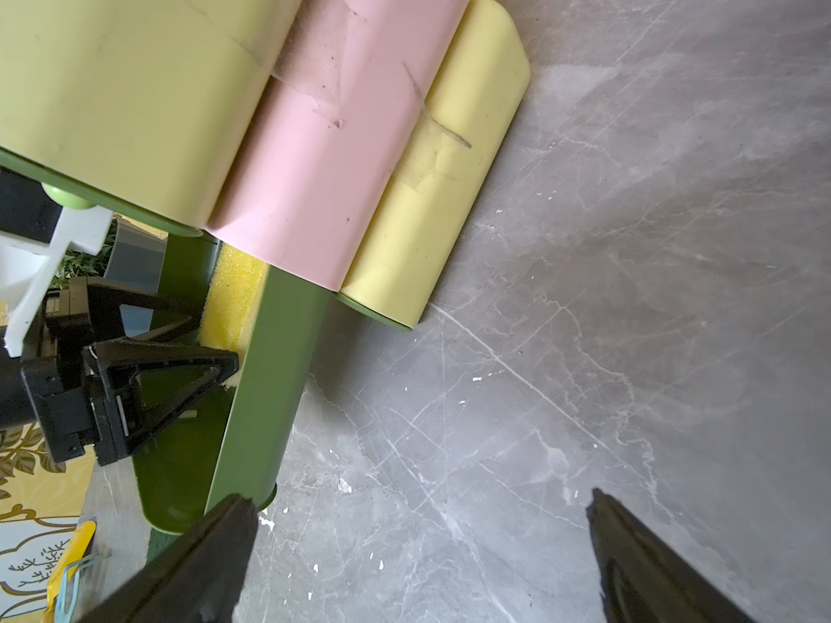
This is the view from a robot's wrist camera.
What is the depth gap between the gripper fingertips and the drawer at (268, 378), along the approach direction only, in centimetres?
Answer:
Around 8.4 centimetres forward.
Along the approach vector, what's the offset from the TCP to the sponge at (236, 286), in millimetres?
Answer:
The sponge at (236, 286): 175 millimetres.
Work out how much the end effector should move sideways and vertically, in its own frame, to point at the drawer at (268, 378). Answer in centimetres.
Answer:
It's 7.5 centimetres left and 2.0 centimetres down.
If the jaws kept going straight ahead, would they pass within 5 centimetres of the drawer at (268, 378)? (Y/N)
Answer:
N
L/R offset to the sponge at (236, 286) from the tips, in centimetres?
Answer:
13.1 centimetres left, more or less.
